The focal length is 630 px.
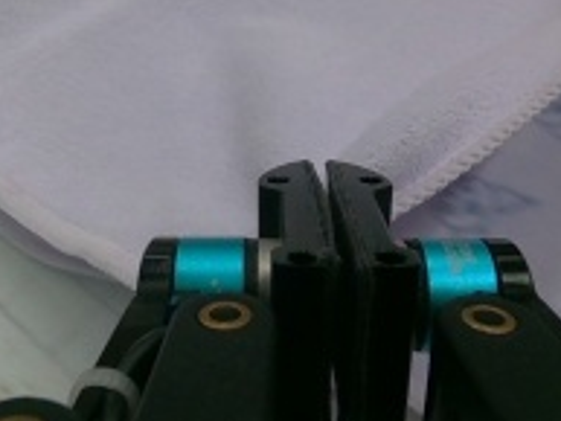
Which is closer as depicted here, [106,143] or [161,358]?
[161,358]

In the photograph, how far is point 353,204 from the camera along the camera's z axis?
0.097 metres

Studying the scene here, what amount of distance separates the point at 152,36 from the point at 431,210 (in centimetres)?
11.6

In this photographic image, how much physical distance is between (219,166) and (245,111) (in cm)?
2.2

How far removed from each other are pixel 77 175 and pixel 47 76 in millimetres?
44

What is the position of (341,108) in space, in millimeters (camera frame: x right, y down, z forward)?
(20, -33, 206)

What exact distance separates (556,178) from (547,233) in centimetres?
2.1

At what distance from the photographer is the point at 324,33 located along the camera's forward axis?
0.221 metres

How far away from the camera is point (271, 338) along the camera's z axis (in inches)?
2.73

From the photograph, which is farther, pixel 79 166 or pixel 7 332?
pixel 79 166

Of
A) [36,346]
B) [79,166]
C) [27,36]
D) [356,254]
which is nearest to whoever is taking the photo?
[356,254]

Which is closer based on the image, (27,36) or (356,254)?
(356,254)

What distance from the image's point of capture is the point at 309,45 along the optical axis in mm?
219

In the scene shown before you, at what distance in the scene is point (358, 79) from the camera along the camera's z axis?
211 mm

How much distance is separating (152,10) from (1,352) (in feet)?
0.429

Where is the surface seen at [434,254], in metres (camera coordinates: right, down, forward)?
(0.021, 0.006, 0.087)

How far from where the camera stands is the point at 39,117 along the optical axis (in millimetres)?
211

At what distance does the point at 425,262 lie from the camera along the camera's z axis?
86 mm

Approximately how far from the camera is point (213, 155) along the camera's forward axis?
0.203 metres

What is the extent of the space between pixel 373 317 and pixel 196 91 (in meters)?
0.150

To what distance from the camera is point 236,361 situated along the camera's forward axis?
0.065m

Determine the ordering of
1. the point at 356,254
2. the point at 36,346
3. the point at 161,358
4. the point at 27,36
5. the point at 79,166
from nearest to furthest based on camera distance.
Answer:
the point at 161,358 → the point at 356,254 → the point at 36,346 → the point at 79,166 → the point at 27,36

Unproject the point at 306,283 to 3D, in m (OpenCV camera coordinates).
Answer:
(0.003, 0.009, 0.082)
